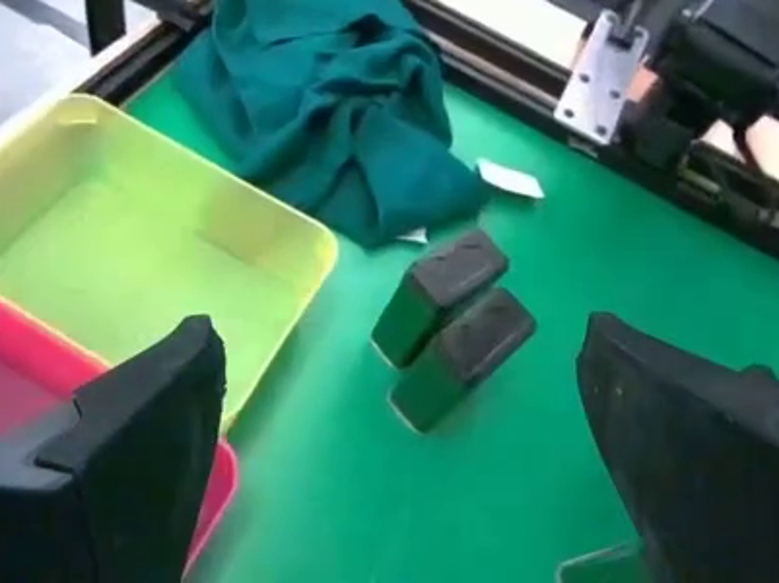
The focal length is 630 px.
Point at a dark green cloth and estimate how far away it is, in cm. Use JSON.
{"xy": [337, 78], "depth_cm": 44.3}
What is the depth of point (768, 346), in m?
0.462
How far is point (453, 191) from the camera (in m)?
0.442
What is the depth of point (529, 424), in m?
0.386
